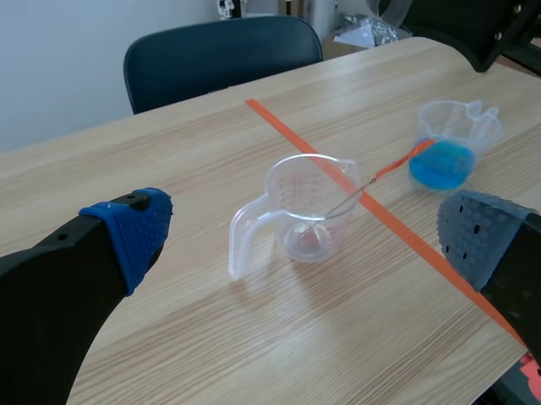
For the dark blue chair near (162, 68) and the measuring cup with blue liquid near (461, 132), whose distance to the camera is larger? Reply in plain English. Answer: Comparing the measuring cup with blue liquid near (461, 132) and the dark blue chair near (162, 68), the more distant object is the dark blue chair.
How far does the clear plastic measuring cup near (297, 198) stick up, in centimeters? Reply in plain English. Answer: In this pose, the height of the clear plastic measuring cup near (297, 198) is 8.7 centimetres.
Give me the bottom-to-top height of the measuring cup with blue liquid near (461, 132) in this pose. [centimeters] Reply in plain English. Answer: The measuring cup with blue liquid near (461, 132) rises 8.4 centimetres from the table.
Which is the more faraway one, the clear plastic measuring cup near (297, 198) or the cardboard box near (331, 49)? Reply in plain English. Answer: As for the clear plastic measuring cup near (297, 198) and the cardboard box near (331, 49), the farther away is the cardboard box.
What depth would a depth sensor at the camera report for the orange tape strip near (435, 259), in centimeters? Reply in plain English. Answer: Seen from the camera, the orange tape strip near (435, 259) lies at a depth of 35.9 centimetres.
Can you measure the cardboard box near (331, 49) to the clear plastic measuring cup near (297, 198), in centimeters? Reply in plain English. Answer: The distance from the cardboard box near (331, 49) to the clear plastic measuring cup near (297, 198) is 224.6 centimetres.
